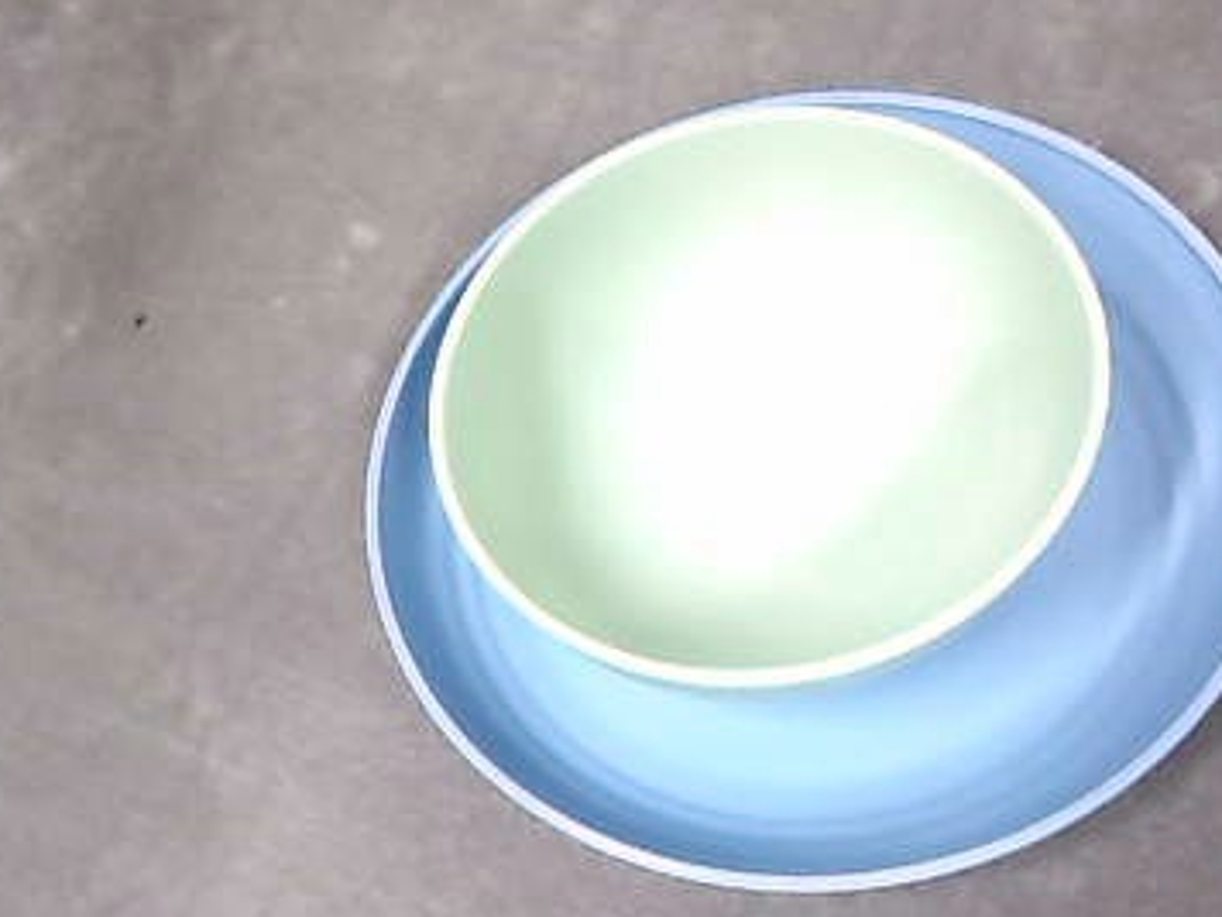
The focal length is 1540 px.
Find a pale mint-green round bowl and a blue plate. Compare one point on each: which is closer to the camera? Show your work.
Pale mint-green round bowl: at (767, 410), depth: about 37.7 cm
Blue plate: at (911, 771), depth: about 33.5 cm
Depths: 33.5 < 37.7
Closer: blue plate
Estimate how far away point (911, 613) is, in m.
0.335
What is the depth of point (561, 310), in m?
0.362
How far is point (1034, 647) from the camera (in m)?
0.339
